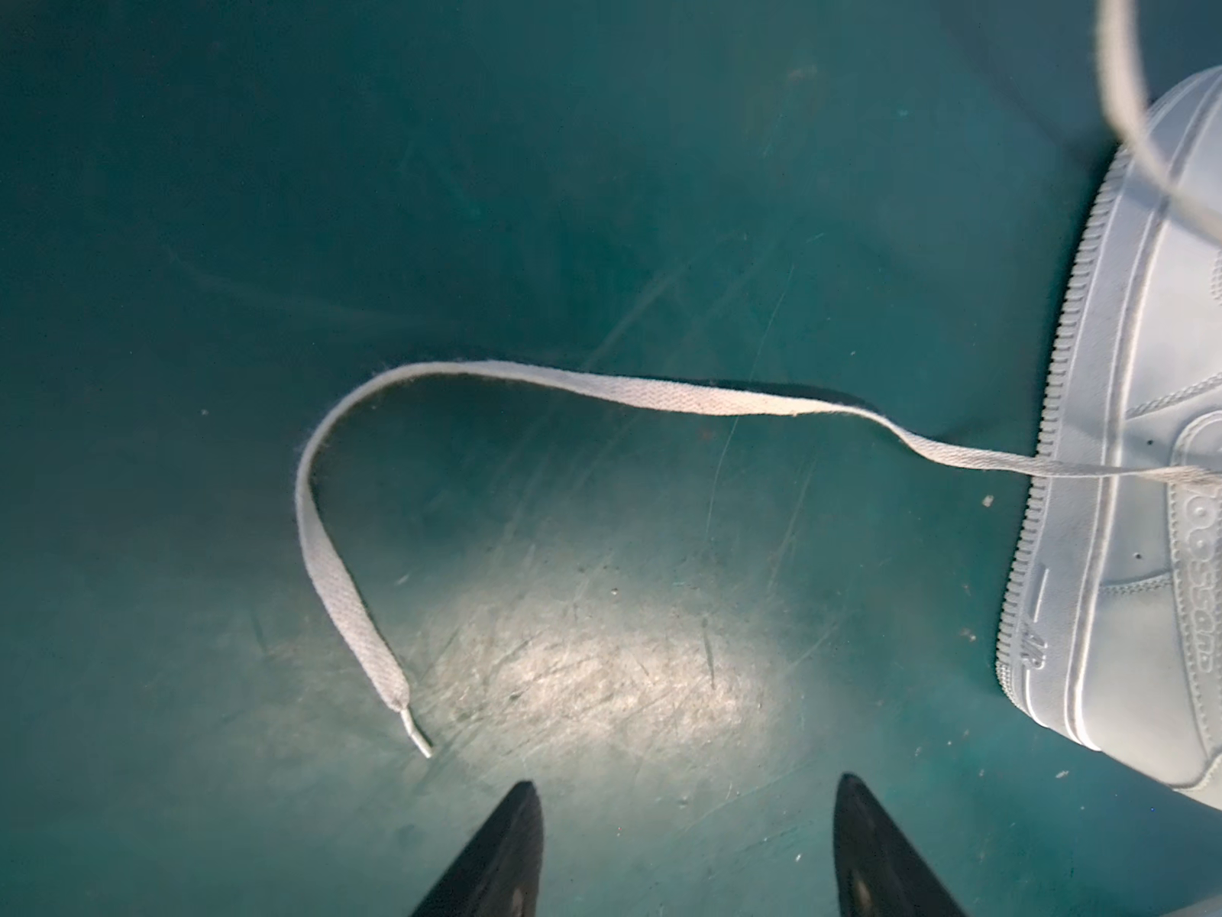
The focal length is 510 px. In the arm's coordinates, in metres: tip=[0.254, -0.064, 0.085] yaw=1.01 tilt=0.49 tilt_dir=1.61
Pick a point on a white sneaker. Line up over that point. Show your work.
White sneaker: pixel (1152, 358)
Where the gripper would land: (578, 628)
Offset right in the picture ≈ 0.216 m
Offset up in the picture ≈ 0.083 m
Picture right, in the arm's axes = (cos(yaw), sin(yaw)) = (cos(1.01), sin(1.01)) = (0.532, 0.847)
Picture up, in the arm's axes = (-sin(yaw), cos(yaw)) = (-0.847, 0.532)
Move = offset right · picture right + offset up · picture up = 0.216 · (0.532, 0.847) + 0.083 · (-0.847, 0.532) = (0.045, 0.227) m
Target = tip + move = (0.254, -0.064) + (0.045, 0.227) = (0.299, 0.163) m
Distance to move = √(0.045² + 0.227²) = 0.231 m
Lined up already (within 0.02 m)? 0.231 ≥ 0.02, so no
